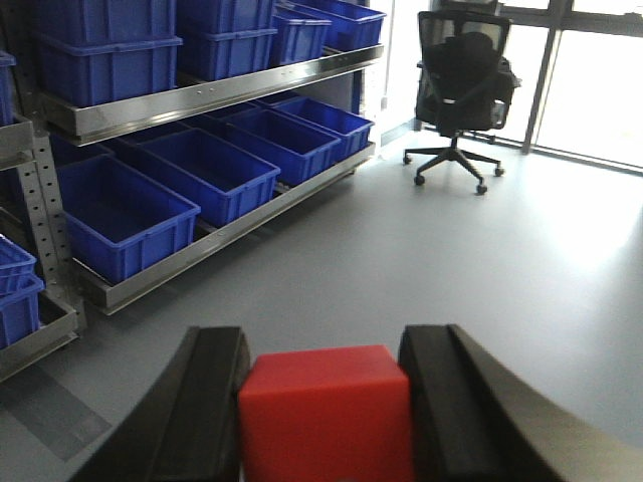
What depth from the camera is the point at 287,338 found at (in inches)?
65.16

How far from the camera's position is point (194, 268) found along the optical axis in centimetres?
201.1

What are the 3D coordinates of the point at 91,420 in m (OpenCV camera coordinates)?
(-0.608, 0.523, 1.330)

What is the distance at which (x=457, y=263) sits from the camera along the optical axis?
2.151m

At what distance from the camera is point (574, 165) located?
3.385 metres

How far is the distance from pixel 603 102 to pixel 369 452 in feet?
12.492

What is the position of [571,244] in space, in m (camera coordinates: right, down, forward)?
(1.180, 0.100, 2.366)

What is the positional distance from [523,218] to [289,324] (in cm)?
150.7

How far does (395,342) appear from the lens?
166.4 cm

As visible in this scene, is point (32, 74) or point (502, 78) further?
point (502, 78)

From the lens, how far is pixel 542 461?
0.065 m

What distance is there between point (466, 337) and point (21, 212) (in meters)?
1.489

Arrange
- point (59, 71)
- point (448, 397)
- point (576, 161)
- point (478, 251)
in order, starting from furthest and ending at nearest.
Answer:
point (576, 161), point (478, 251), point (59, 71), point (448, 397)

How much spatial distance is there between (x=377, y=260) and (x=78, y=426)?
1.263 m

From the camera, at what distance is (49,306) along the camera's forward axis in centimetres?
139.8

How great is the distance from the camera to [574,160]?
135.13 inches

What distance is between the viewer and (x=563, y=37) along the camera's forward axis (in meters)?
3.308

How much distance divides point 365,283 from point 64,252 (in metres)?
1.065

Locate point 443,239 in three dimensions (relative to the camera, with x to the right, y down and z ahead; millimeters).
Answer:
(575, 75, 2341)

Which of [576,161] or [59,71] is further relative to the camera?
[576,161]

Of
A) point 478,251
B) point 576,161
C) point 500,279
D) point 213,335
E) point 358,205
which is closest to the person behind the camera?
point 213,335

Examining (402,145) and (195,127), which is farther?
(402,145)

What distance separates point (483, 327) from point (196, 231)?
3.573ft
